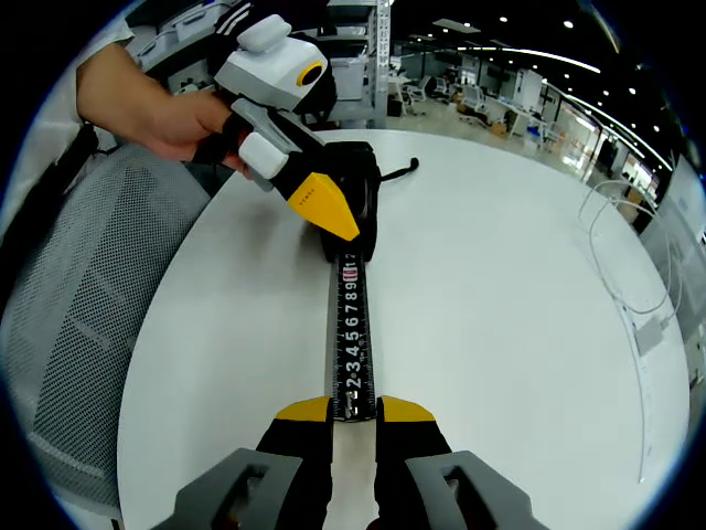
How far apart, point to point, are the case at 355,198 and the numbered blade at 350,343? Answer in a sentence.
=> It's about 0.110 meters.
Please report the distance between the lens and the case at 355,198. Answer in a sentence.
=> I'd estimate 0.174 meters.
Measure how far the spot at pixel 418,402 and the spot at pixel 404,208 are from each other. Answer in a sentence.
=> That's roughly 0.206 meters.
How far from the camera would you say the numbered blade at 350,343 is? Tell me briefly.
=> Roughly 0.129 meters from the viewpoint.
Give me the depth of the spot at pixel 280,119. Tell me briefly.
=> 0.156 meters.
Less than 0.6 meters from the camera: is that where the spot at pixel 376,93 is?
=> no
I want to know how far the spot at pixel 404,208 is from the camera. Tell me briefly.
=> 0.257 meters.
